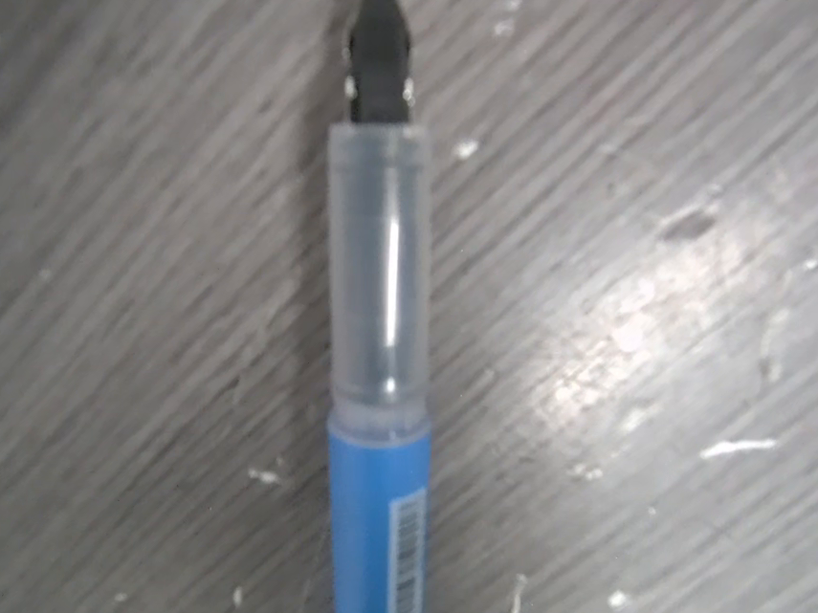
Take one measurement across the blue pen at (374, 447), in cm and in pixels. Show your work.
Actual size ~ 1.1 cm
Endpoints: (330, 447), (429, 447)
Size in pixels = 429 - 330 = 99 px
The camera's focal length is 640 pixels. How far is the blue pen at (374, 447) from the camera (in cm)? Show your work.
Distance = focal length * actual size / size in pixels = 640 * 1.1 / 99 = 7.1 cm
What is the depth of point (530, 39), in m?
0.067
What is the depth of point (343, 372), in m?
0.070
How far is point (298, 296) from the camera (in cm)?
7.6
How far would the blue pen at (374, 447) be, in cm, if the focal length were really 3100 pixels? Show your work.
Distance = focal length * actual size / size in pixels = 3100 * 1.1 / 99 = 34.4 cm
